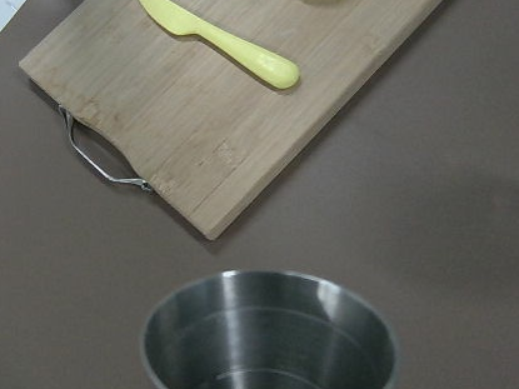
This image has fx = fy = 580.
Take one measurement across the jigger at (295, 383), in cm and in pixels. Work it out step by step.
Real size ≈ 6.2 cm
Endpoints: (154, 383), (392, 383)
Size in pixels = 392 − 154 = 238 px
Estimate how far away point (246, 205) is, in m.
0.412
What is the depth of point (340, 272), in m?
0.383
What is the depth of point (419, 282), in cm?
36.9
